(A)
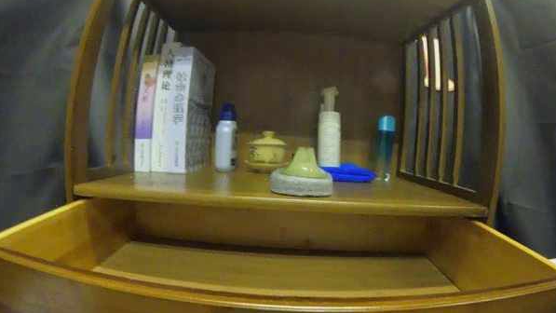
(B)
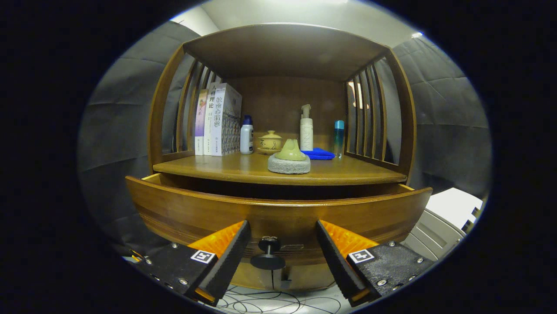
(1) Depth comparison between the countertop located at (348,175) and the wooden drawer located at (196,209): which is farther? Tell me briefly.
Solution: I'd go with the countertop.
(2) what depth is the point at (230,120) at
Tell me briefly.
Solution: 415 mm, roughly.
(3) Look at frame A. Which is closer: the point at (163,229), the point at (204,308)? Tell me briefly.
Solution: The point at (204,308).
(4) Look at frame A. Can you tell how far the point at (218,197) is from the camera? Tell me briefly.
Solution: About 322 mm from the camera.
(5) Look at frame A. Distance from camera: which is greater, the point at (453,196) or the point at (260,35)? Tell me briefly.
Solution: That's the point at (260,35).
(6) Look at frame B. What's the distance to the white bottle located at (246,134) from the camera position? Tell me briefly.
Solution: Looks like 416 mm.
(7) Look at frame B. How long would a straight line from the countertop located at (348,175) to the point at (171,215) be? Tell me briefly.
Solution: Straight line: 291 mm.
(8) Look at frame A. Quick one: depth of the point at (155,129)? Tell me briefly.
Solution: It's roughly 496 mm from the lens.
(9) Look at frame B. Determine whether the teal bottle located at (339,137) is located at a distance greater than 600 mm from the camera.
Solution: No
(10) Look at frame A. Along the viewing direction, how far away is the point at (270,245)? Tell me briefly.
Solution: It's about 455 mm away.
